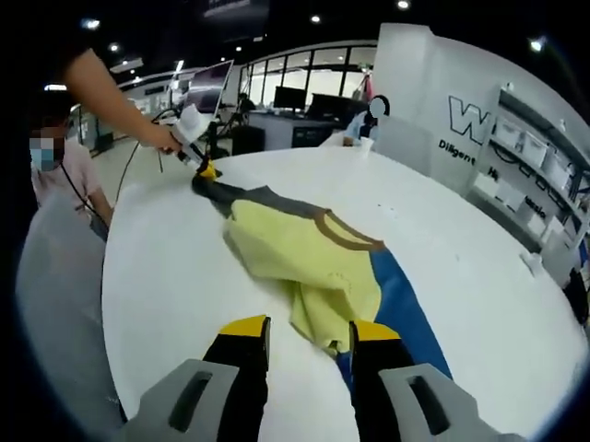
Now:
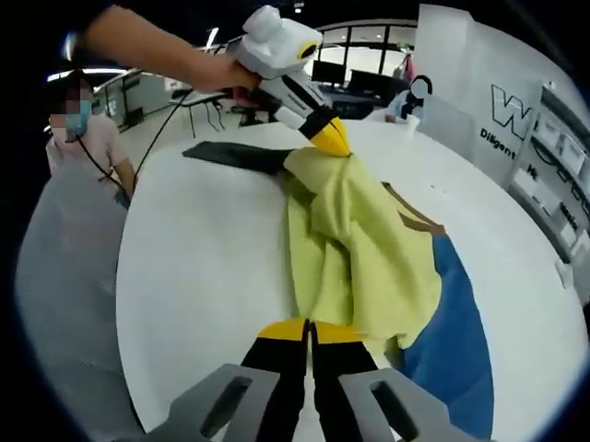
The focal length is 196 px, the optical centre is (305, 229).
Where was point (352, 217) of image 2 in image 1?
[290, 246]
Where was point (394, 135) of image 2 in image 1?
[346, 160]
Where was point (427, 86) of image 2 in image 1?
[384, 105]
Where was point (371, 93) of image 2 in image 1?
[330, 116]
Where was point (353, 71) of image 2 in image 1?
[314, 95]
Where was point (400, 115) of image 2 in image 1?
[358, 137]
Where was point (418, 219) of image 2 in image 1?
[357, 239]
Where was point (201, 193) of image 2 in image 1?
[170, 229]
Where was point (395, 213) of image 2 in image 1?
[330, 238]
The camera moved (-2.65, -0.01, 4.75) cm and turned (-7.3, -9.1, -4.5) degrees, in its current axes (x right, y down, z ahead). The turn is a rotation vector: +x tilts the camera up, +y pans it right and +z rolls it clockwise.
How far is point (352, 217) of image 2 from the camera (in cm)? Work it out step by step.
In image 1: (290, 246)
Lens distortion: small
Corrected for the turn = (290, 246) rotated by (7.3, 9.1, 4.5) degrees = (321, 221)
Disparity in x = 321 - 352 = -31 px
Pixels from centre = 321 - 305 = 16 px
Depth = (focal length * move right - pixels from centre * move ahead) / disparity = (196 * (-2.65) - 16 * 4.75) / (-31) = (-519.4 - 76) / (-31) = -595.4 / (-31) = 19.2 cm
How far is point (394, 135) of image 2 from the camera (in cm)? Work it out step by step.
In image 1: (346, 160)
Lens distortion: too large to triangulate
Depth by eye ~ 61.7 cm
